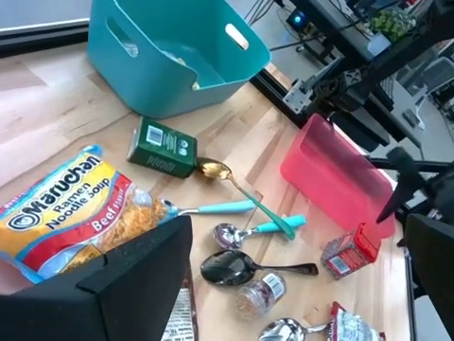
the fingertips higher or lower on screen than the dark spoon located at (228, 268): higher
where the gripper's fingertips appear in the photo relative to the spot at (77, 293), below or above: above
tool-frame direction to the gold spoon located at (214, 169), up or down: down
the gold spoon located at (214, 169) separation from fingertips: 14 inches
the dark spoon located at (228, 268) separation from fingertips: 11 inches
